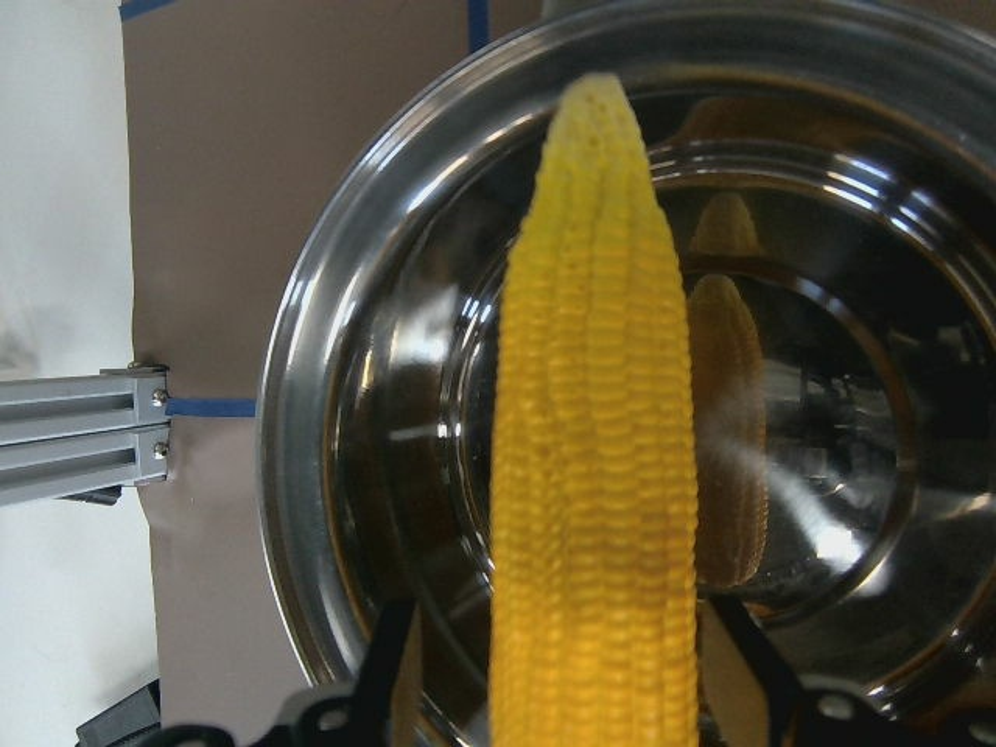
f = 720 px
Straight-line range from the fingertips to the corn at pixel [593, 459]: 2 inches.
